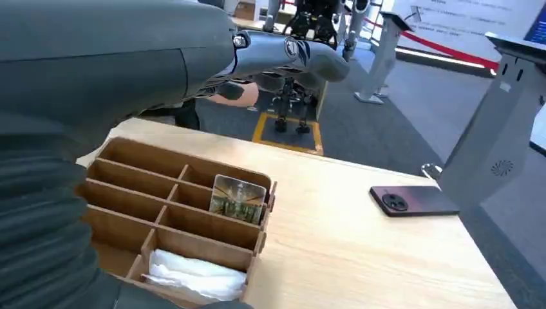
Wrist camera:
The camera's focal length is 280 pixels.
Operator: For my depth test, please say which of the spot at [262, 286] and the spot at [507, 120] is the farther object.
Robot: spot at [507, 120]
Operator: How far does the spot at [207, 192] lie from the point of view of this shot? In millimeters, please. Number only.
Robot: 292
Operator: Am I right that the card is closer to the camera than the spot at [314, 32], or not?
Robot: Yes.
